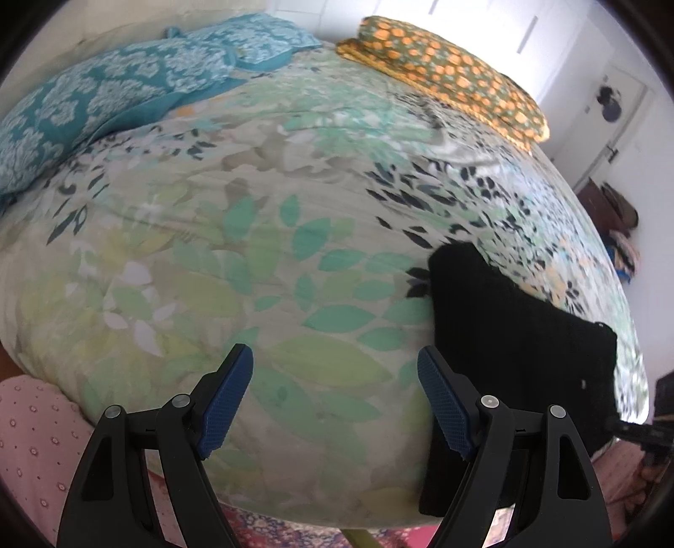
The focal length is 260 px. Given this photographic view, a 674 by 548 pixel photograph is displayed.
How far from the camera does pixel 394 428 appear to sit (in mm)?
168

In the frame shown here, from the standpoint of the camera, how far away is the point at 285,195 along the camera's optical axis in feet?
0.932

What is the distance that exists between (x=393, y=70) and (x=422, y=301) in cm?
105.9

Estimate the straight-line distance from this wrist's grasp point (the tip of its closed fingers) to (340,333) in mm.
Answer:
75

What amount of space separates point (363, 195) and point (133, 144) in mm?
370

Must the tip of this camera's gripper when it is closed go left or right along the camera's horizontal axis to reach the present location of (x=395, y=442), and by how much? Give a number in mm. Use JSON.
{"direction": "right", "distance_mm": 46}

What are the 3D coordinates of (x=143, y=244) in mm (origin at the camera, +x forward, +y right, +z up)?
(202, -184, 33)

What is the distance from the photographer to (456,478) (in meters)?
0.129

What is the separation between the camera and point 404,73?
2.589ft

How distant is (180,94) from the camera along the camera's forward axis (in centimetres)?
34.1

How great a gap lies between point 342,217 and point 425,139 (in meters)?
0.382

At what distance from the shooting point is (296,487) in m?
0.129

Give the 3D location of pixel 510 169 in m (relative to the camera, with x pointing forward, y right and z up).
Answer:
(0.576, 0.512, 0.315)

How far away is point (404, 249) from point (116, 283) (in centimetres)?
29.5

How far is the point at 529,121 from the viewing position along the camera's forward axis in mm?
700

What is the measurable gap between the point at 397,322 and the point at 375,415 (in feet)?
0.277

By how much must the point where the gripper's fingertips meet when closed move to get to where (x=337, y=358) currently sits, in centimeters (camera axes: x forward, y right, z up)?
(6.1, 0.3, -2.6)

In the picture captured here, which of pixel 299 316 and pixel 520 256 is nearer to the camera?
pixel 299 316

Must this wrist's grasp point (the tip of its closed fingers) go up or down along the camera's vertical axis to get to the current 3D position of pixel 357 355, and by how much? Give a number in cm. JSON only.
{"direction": "down", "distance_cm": 2.5}

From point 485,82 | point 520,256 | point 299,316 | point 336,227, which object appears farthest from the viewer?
point 485,82

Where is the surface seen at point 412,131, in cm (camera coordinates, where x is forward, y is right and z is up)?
(50.9, 18.1, 33.8)

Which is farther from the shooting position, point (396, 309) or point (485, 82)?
point (485, 82)

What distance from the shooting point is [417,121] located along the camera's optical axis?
566 mm

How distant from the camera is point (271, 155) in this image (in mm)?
327

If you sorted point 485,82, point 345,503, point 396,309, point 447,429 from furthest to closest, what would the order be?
point 485,82 > point 396,309 > point 345,503 > point 447,429

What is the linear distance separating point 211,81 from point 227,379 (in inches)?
24.47

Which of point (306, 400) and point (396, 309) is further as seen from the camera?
point (396, 309)
